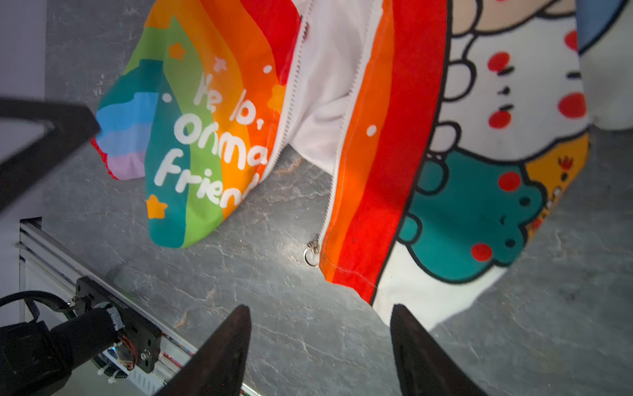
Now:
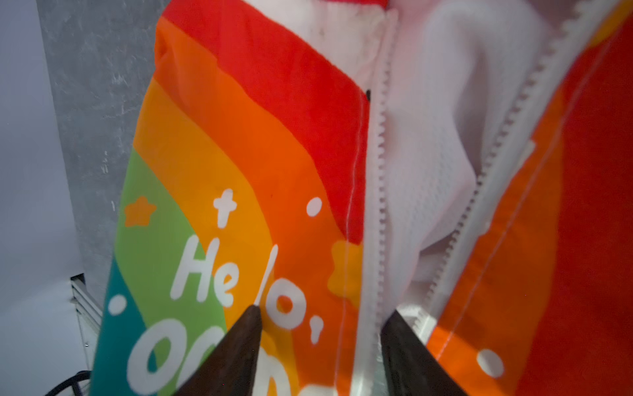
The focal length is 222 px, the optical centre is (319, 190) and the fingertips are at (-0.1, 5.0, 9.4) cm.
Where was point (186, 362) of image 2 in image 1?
[202, 135]
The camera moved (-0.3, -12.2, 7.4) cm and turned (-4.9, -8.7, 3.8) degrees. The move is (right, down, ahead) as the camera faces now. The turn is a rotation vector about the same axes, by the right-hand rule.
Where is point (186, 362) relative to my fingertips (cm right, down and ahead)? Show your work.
Same point in image 1: (202, 135)
Lens distortion: small
Without the rotation = (202, 135) rotated by (4.9, 8.7, -3.8) degrees = (236, 125)
Parallax in y = 125 - 362 = -237 px
Pixels from centre = 125 - 190 = -65 px
Depth = (focal length × move down - pixels from centre × move ahead) / parallax = (222 × (-12.2) - (-65) × 7.4) / (-237) = (-2708.4 - (-481)) / (-237) = -2227.4 / (-237) = 9.4 cm
Right of the camera ≈ -5.6 cm
Down from the camera ≈ 6.8 cm
Offset = (right, down, depth) - fingertips = (-5.6, 6.8, 9.4) - (-0.1, 5.0, 9.4) = (-5.5, 1.8, 0.0) cm
Between the fingers? no
